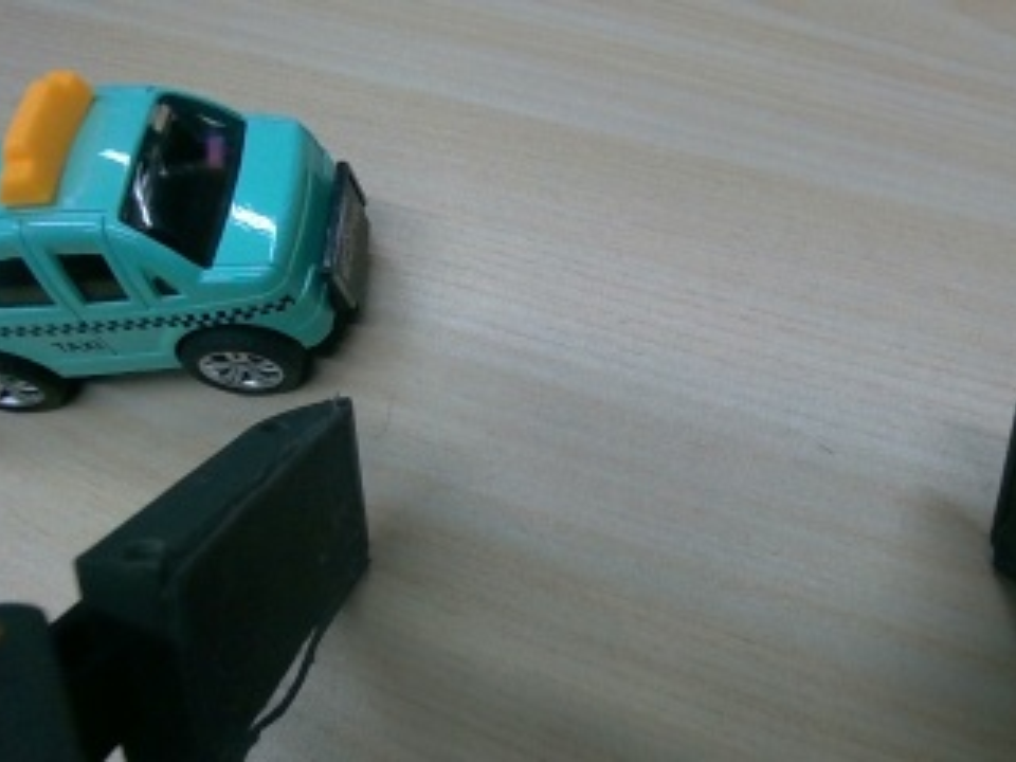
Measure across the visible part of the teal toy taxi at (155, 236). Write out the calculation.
Real size ~ 3.9 cm
Endpoints: (155, 87), (155, 366)
Size in pixels = 366 - 87 = 279 px
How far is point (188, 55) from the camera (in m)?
0.150
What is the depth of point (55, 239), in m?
0.084
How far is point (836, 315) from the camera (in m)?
0.116
